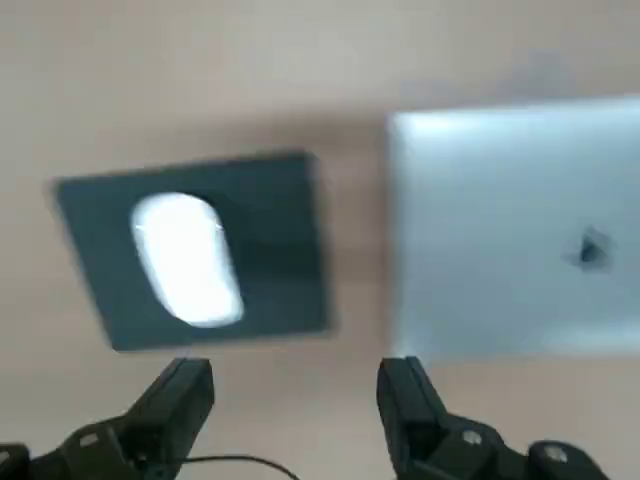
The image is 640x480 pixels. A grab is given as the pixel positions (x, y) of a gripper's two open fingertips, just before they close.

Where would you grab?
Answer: [[143, 266], [239, 259]]

